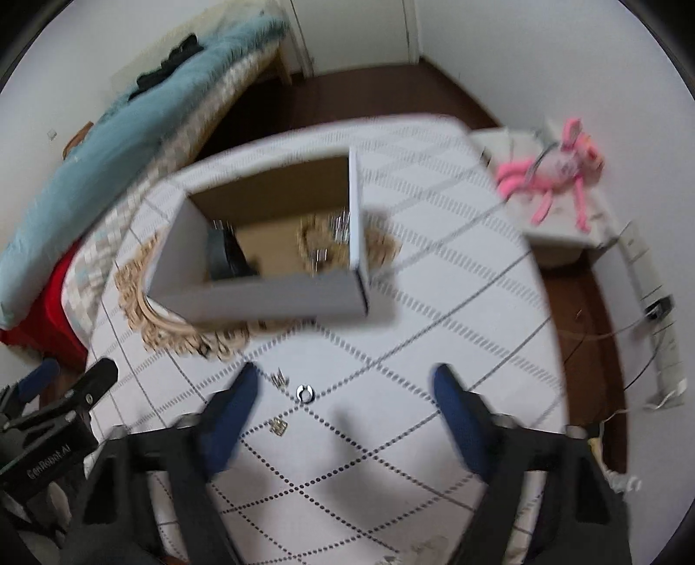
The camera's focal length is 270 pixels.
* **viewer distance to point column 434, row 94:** 46.4 inches
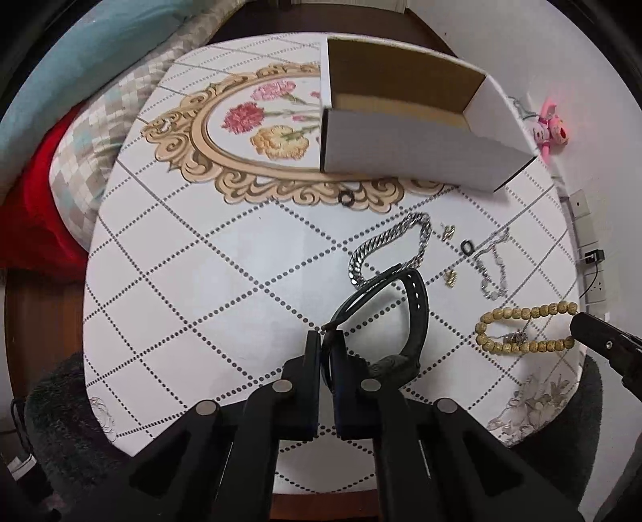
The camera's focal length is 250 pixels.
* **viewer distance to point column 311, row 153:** 7.7 inches
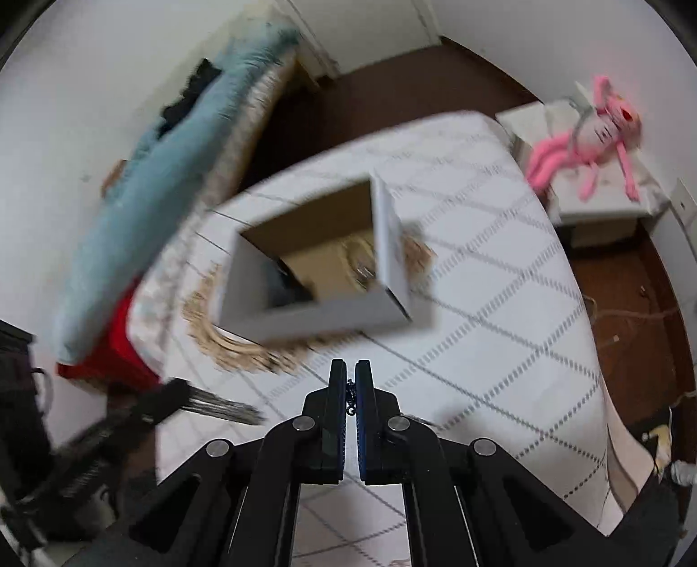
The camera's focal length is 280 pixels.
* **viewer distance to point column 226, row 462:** 2.3 inches
